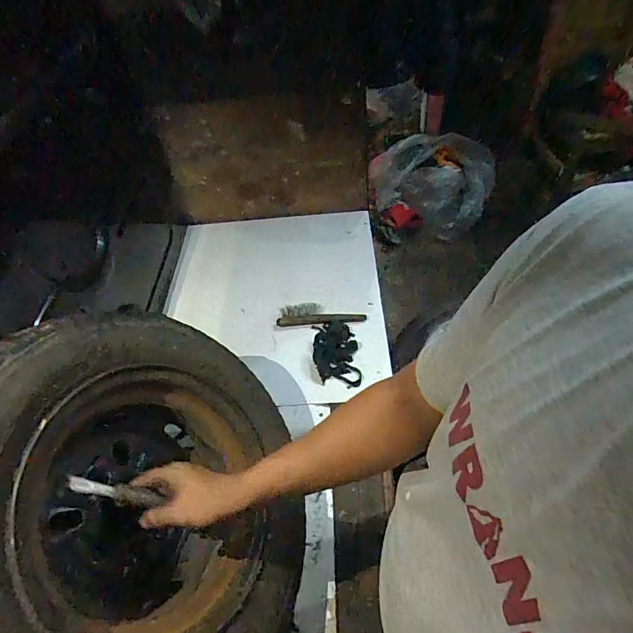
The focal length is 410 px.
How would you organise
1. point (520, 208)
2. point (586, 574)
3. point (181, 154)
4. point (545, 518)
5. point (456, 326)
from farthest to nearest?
point (520, 208), point (181, 154), point (456, 326), point (545, 518), point (586, 574)

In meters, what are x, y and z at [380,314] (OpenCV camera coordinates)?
(0.153, -0.004, 0.974)

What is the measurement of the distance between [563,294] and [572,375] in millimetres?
51

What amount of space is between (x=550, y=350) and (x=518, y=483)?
0.075 metres

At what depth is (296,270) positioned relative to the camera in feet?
3.696

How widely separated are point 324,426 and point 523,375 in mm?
260

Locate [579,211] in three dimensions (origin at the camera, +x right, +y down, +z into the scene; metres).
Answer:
(0.162, -0.065, 0.253)

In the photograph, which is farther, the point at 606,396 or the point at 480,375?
the point at 480,375

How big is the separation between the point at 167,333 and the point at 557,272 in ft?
1.688

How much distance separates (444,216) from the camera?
6.134 feet

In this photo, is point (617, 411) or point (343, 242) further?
point (343, 242)

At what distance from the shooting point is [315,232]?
115.2 cm

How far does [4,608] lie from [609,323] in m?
0.504

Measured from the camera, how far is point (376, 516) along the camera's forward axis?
0.698 m

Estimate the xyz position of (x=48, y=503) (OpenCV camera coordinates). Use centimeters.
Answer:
(-32.8, 23.0, 50.3)

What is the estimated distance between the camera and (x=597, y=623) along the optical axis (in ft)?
0.576

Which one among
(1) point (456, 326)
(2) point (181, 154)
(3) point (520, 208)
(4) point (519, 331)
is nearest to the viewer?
(4) point (519, 331)

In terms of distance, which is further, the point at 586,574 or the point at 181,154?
the point at 181,154

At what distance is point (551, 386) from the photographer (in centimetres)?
22.2

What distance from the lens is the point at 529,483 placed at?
217mm

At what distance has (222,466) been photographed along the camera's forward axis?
2.073 feet

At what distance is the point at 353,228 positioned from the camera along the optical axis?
1.139m

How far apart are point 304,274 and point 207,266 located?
0.872 feet
